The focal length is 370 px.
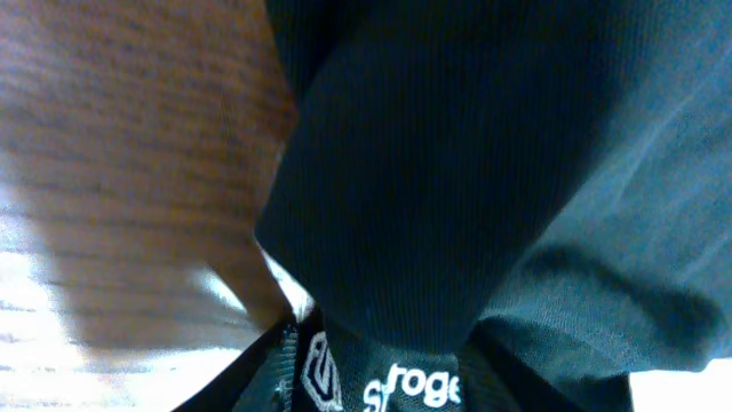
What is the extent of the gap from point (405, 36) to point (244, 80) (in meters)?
0.03

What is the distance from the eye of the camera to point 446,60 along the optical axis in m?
0.07

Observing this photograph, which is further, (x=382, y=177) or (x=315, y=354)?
(x=315, y=354)

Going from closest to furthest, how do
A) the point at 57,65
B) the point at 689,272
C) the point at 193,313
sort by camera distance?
the point at 57,65, the point at 193,313, the point at 689,272

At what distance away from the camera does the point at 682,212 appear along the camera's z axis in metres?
0.14

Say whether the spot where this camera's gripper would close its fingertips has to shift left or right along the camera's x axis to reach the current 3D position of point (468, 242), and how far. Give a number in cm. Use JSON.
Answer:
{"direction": "right", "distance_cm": 2.0}

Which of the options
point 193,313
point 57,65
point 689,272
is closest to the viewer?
point 57,65

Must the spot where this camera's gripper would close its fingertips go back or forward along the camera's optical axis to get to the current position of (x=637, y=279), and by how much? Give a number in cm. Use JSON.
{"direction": "forward", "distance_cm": 4.8}

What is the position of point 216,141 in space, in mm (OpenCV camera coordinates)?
(-30, -13, 73)

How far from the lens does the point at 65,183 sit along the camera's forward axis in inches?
2.63

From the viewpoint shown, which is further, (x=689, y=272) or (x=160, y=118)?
(x=689, y=272)

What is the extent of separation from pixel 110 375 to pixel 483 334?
0.09 meters

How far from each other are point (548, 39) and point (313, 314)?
8.1 centimetres

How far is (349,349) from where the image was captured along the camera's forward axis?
3.35 inches

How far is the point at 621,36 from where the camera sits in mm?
71

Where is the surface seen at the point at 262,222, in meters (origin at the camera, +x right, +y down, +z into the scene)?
(-0.023, 0.003, 0.079)

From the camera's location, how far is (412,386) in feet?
0.30

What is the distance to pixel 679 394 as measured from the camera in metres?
0.21

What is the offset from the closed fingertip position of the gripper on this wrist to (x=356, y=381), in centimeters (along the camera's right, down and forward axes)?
(-0.2, 0.8, -0.8)

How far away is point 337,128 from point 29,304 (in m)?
0.07

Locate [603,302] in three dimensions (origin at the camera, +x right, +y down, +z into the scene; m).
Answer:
(0.086, 0.035, 0.136)

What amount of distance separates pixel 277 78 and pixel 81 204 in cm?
4.4

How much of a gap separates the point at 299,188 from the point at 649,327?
15.7 centimetres

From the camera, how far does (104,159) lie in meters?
0.07

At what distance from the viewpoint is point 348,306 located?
7.5 cm

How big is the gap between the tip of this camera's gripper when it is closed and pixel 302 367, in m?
0.02

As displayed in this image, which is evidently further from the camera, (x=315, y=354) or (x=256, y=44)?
(x=315, y=354)
